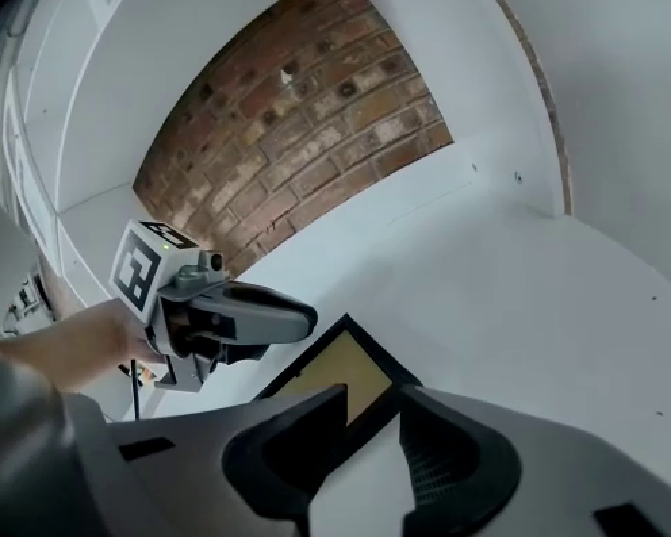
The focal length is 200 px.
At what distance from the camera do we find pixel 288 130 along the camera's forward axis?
0.431m

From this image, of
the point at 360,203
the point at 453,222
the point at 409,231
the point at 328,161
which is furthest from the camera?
the point at 328,161

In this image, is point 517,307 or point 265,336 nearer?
point 517,307

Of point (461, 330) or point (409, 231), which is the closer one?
point (461, 330)

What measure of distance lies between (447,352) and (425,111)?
0.476m

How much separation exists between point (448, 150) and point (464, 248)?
0.747 feet

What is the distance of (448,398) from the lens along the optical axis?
0.249 feet

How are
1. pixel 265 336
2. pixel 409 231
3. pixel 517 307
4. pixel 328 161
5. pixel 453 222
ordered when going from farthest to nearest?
pixel 328 161, pixel 409 231, pixel 453 222, pixel 265 336, pixel 517 307

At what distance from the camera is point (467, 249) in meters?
0.196

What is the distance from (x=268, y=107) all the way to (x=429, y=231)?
17.87 inches

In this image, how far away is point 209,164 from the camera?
498 millimetres

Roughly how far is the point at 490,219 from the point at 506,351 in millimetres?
181

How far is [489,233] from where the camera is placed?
0.625 ft

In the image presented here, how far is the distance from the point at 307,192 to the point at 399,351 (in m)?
0.445

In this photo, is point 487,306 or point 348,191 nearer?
point 487,306

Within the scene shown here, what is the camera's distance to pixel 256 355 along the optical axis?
0.223 meters

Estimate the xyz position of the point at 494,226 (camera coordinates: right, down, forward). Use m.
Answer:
(0.182, -0.053, 0.192)

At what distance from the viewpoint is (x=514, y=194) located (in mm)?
196

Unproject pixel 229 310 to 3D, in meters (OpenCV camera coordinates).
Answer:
(-0.090, 0.034, 0.164)

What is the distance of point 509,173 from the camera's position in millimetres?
190

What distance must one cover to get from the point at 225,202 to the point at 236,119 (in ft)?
0.713

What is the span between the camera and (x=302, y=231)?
1.519 ft

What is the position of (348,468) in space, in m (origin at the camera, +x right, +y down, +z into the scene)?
(0.003, 0.127, 0.096)
